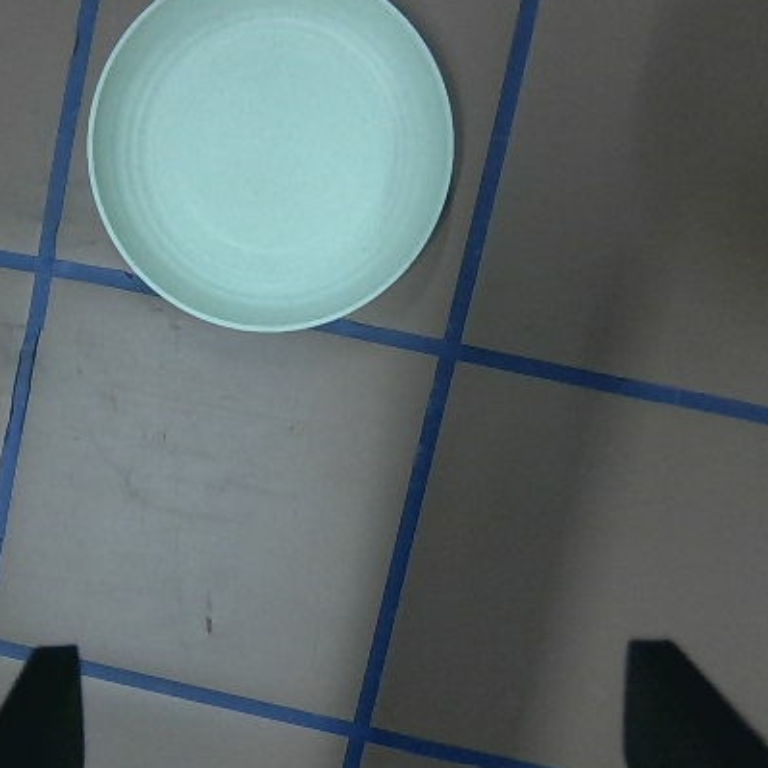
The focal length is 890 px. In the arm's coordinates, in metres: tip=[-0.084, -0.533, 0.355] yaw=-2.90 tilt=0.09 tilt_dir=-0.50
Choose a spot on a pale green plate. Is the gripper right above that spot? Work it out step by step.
Pale green plate: pixel (270, 122)
Going straight down, the gripper lands at: (348, 412)
Error right in the picture ≈ -0.041 m
Error up in the picture ≈ 0.167 m
Picture right, in the arm's axes = (cos(yaw), sin(yaw)) = (cos(-2.90), sin(-2.90)) = (-0.971, -0.239)
Picture up, in the arm's axes = (-sin(yaw), cos(yaw)) = (0.239, -0.971)
Move = error right × picture right + error up × picture up = -0.041 × (-0.971, -0.239) + 0.167 × (0.239, -0.971) = (0.080, -0.152) m
New position = tip + move = (-0.084, -0.533) + (0.080, -0.152) = (-0.004, -0.685) m
Length of the move = √(0.080² + (-0.152)²) = 0.172 m
Lined up (within 0.02 m)? 0.172 ≥ 0.02, so no
